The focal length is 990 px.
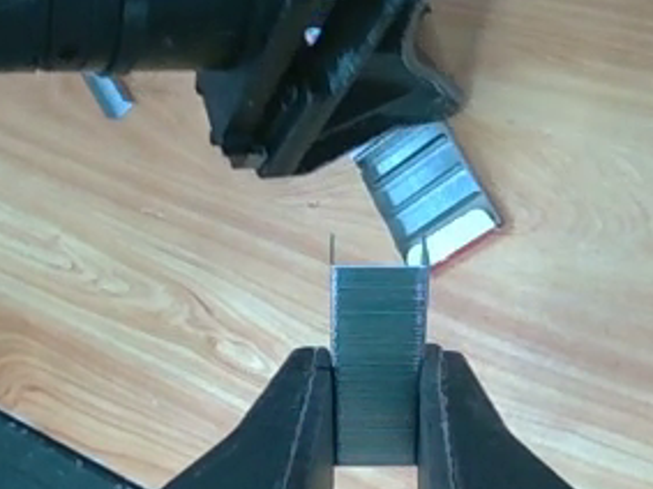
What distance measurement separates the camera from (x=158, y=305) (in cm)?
44.9

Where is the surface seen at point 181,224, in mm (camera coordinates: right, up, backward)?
(-64, 9, -445)

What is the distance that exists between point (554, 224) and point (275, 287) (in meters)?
0.122

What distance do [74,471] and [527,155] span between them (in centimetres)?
25.6

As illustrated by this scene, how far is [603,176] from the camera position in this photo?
0.352 m

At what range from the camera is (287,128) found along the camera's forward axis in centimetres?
30.9

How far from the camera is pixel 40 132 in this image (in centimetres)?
49.0

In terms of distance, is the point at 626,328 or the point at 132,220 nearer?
the point at 626,328

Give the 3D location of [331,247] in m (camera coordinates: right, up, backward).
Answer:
(0.003, -0.001, -0.407)

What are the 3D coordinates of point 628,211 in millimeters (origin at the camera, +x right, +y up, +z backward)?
(108, 12, -347)

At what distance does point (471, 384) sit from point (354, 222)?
28.1cm

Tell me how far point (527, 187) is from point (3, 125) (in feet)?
0.905

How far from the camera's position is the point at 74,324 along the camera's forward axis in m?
0.473

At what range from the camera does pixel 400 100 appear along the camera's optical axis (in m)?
0.341

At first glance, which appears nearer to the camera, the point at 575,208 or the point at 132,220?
the point at 575,208

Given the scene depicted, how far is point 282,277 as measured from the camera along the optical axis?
41.7 cm

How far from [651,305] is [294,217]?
151 mm

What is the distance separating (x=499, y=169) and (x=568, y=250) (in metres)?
0.041

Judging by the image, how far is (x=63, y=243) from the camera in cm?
47.9

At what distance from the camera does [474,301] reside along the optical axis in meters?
0.374
